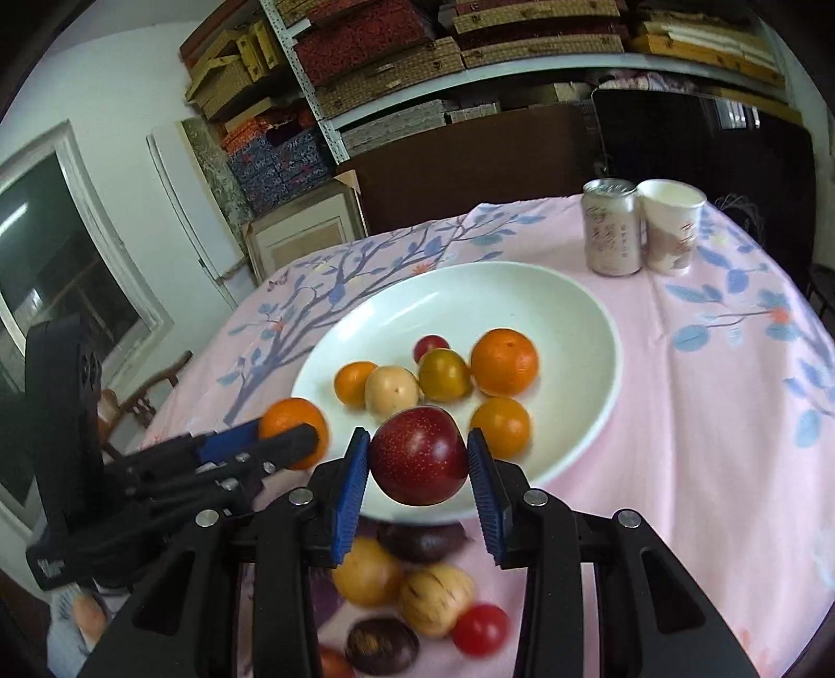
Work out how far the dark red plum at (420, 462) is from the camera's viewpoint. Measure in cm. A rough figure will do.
approximately 10 centimeters
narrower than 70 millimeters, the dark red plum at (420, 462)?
yes
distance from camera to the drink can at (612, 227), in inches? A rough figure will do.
approximately 10 inches
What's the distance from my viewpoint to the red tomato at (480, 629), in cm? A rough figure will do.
approximately 10 centimeters
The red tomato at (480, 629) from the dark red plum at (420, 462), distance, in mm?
approximately 92 millimeters
